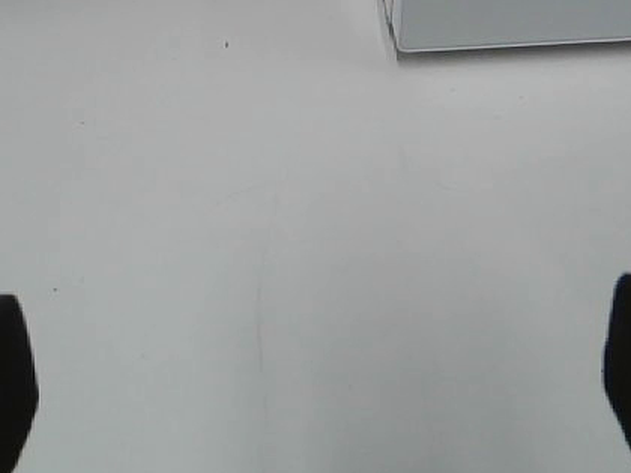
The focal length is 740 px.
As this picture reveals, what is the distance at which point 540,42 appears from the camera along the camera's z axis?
0.517m

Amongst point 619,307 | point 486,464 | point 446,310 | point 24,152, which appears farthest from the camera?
point 24,152

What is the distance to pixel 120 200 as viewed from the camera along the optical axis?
1.518 ft

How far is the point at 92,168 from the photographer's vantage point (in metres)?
0.480

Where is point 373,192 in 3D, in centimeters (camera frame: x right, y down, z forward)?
(3.6, -2.7, 45.9)

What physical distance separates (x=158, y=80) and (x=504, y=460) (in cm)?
34.5

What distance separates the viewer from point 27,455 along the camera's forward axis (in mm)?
365

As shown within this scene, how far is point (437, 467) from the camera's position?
355mm

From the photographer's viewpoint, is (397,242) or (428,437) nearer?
(428,437)

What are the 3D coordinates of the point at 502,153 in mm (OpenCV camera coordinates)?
(121, -53, 475)

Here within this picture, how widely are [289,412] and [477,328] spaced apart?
109 mm

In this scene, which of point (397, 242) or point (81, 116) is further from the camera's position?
point (81, 116)

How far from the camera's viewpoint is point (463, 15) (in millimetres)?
490

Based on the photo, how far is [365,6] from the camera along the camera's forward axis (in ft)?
1.894

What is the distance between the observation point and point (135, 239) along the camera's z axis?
443mm

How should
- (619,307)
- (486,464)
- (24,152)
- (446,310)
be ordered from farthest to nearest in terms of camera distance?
(24,152)
(446,310)
(486,464)
(619,307)

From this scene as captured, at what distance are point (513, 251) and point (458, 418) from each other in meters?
0.109

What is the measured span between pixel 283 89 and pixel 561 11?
0.646 feet

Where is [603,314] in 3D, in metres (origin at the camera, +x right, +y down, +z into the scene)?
(0.155, 0.042, 0.402)

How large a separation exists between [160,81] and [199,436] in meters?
0.270

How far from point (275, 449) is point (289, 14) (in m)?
0.349

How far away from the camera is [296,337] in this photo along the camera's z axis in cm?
39.9

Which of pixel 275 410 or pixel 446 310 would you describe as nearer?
pixel 275 410
